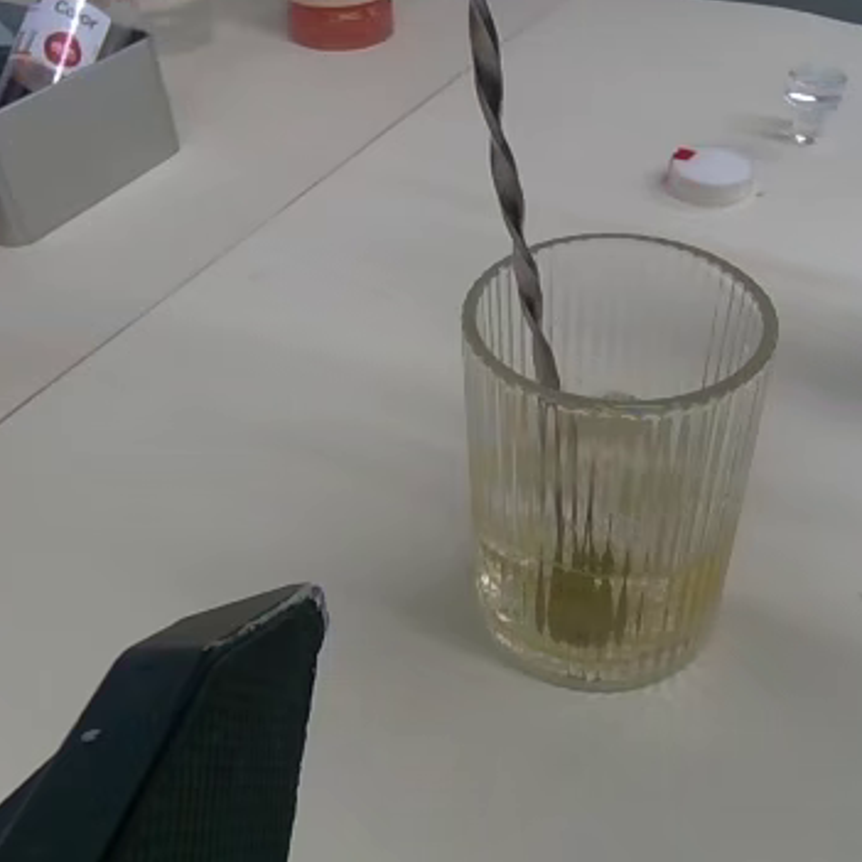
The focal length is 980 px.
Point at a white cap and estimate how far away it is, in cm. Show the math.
Position in the image: (701, 175)
Edges: (666, 176), (752, 176)
Span in the image = 752 - 666 = 86 px
True span ~ 3.9 cm
Depth = focal length * true span / span in the image = 980 * 3.9 / 86 = 44.4 cm
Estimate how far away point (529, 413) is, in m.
0.211
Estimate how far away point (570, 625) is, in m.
0.247
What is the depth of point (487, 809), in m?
0.223
